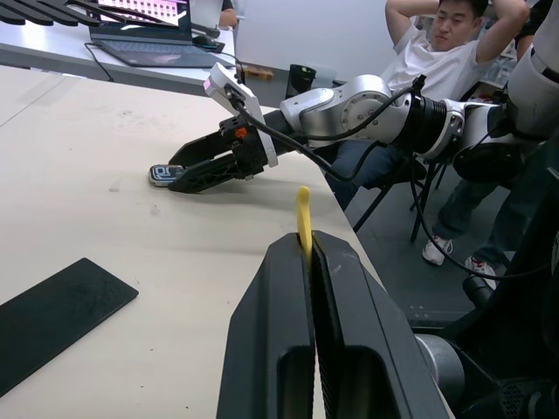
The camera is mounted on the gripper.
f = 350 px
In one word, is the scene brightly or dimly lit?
Brightly
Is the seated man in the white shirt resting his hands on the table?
No, his hands are raised behind his head.
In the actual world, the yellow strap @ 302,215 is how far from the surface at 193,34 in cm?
124.1 centimeters.
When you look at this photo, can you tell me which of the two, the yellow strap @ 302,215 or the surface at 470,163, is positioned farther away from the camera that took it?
The surface at 470,163.
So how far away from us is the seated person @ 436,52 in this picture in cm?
114.9 centimeters.
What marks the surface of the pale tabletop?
Small smudges and faint scuffs
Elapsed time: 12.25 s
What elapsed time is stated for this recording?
The stated elapsed time is 12.25 seconds.
